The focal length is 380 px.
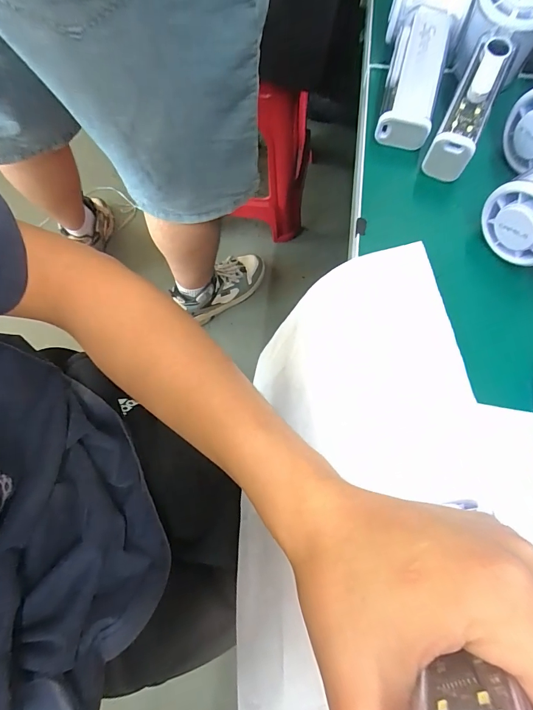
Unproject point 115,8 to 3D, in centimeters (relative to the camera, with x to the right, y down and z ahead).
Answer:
(-12.5, -28.7, 31.8)

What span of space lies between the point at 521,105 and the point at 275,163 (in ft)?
2.331

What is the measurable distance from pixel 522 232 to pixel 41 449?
1.270 ft

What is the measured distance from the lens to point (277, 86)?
2.469 feet

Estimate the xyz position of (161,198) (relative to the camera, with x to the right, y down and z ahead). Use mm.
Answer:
(-157, -234, 570)

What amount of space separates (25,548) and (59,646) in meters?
0.075

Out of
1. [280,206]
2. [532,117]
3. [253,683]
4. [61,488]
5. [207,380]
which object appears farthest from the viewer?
[280,206]

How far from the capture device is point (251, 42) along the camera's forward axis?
419 millimetres

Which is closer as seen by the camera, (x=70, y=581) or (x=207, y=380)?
(x=207, y=380)

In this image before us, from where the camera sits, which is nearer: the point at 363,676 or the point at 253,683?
the point at 363,676

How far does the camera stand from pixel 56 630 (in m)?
0.279

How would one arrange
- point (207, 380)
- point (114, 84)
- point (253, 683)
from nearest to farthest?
1. point (207, 380)
2. point (253, 683)
3. point (114, 84)

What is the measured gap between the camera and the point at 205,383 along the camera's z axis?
19.5cm

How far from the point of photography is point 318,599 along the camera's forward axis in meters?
0.131

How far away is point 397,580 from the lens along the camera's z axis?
0.119 m

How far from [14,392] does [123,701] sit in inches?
35.34

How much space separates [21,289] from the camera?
218mm

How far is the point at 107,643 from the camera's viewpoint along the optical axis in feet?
0.987

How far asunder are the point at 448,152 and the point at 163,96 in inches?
12.44

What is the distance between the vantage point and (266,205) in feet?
3.295

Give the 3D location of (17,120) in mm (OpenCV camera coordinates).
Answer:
(-357, -337, 551)

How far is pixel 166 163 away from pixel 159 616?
0.518 m

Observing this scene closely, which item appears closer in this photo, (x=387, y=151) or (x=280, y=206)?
(x=387, y=151)
